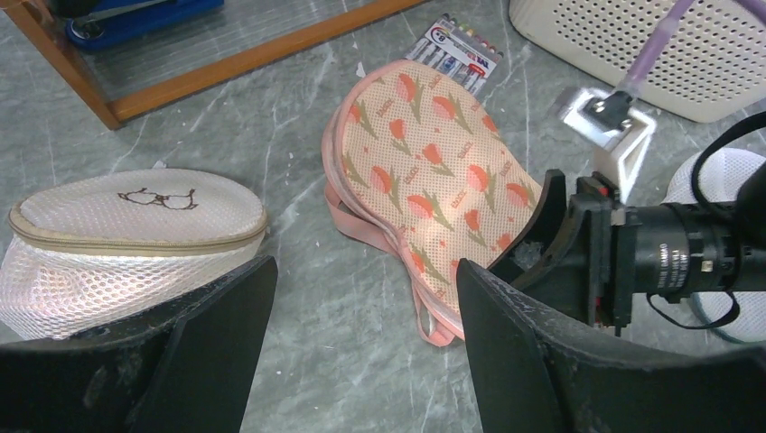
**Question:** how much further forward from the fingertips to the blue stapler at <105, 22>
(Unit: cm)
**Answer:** 30.5 cm.

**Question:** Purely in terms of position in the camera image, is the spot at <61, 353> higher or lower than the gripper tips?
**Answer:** Lower.

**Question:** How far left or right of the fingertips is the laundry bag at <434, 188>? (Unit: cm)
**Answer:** 5.7 cm to the right.

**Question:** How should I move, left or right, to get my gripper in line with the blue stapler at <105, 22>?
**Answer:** Left.

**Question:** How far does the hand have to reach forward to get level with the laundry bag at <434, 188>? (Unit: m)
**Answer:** 0.189 m.

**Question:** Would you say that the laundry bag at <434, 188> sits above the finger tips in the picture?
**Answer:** Yes.

